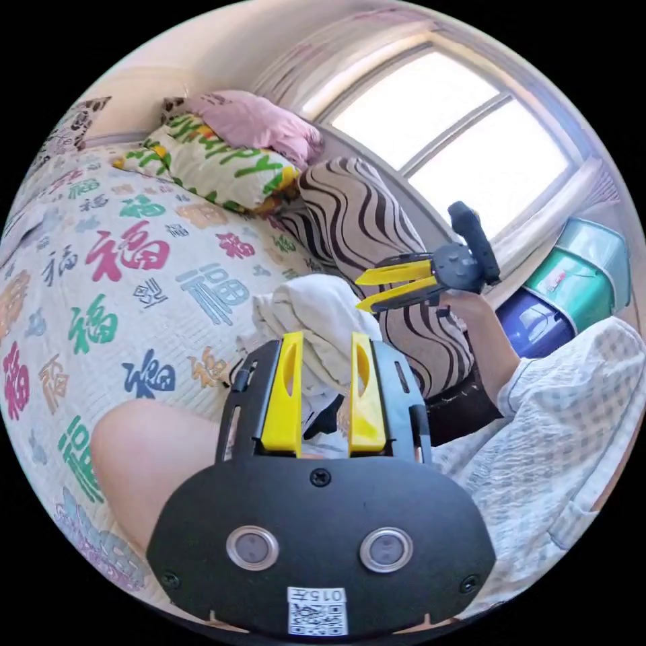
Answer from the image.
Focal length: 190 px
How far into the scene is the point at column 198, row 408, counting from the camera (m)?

about 0.237 meters

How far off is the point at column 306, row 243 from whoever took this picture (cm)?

about 85.8 centimeters

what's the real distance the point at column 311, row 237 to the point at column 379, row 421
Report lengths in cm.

about 90.1 centimeters

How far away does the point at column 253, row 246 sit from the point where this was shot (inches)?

about 23.2 inches

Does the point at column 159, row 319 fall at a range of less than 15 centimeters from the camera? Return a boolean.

false

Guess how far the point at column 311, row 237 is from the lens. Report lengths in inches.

about 32.7 inches

